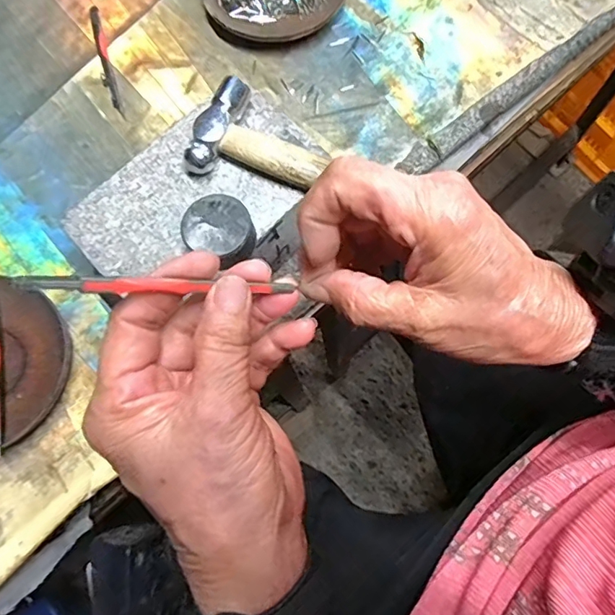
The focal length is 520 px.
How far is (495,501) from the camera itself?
0.319 metres

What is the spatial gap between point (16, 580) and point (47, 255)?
0.204 metres

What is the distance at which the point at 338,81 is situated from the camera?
39.8cm

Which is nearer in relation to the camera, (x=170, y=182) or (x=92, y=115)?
(x=170, y=182)

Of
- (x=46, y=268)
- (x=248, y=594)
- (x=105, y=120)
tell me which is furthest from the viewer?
(x=105, y=120)

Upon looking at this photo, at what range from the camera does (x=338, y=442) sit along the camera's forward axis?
85.1cm

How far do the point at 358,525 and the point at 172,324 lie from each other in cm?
24.8

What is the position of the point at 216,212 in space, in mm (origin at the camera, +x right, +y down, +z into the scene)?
(-49, -52, 285)

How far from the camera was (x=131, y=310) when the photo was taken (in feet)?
0.678

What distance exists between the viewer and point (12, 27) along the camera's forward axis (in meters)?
0.430

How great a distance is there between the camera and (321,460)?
845mm

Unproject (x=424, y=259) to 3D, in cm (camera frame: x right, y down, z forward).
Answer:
(4.4, -1.8, 18.8)

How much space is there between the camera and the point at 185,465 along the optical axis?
7.32 inches

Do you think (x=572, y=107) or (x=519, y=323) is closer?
(x=519, y=323)

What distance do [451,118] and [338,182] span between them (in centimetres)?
24.3

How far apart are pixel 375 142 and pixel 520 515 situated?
0.263m

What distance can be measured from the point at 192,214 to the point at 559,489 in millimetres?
243

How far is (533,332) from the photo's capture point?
193 millimetres

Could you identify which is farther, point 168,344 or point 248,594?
point 168,344

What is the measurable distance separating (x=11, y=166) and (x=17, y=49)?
10.9cm

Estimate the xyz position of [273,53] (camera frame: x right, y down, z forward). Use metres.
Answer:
(-0.026, -0.202, 0.407)

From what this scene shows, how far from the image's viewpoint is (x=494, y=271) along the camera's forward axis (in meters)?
0.185

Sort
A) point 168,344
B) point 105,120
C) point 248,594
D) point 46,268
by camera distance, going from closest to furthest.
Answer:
point 248,594 < point 168,344 < point 46,268 < point 105,120
